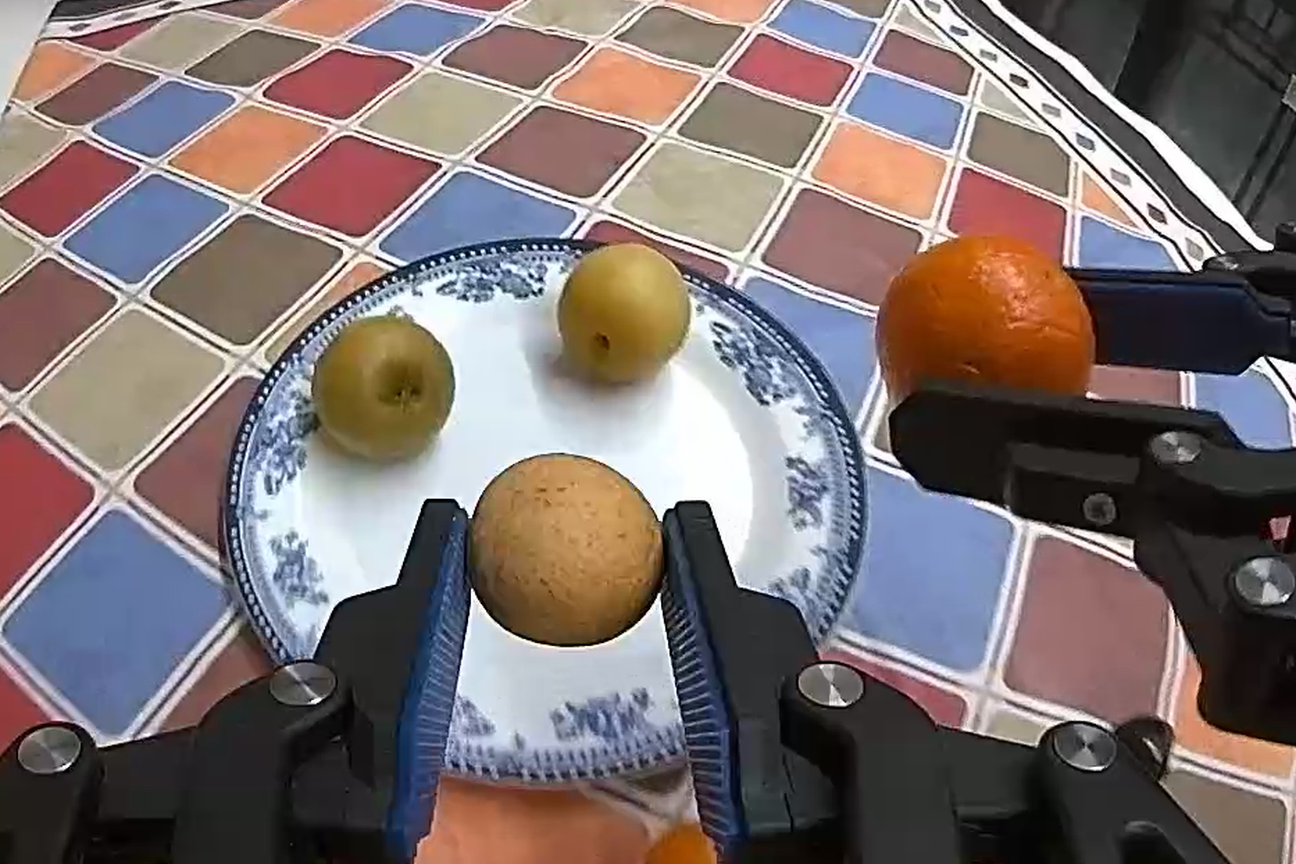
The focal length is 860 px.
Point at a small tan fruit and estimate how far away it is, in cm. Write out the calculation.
Position in the image: (561, 546)
Endpoints: (468, 550), (661, 550)
Span in the image = 661 - 468 = 193 px
Physical span ≈ 2.6 cm
Depth = focal length · physical span / span in the image = 860 · 2.6 / 193 = 11.6 cm
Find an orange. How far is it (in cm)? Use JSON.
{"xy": [978, 309], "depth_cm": 12.1}
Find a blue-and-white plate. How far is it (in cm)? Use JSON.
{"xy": [739, 421], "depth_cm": 30.9}
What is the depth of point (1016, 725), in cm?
22.6
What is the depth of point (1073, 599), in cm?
25.7
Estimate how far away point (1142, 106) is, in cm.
130.4
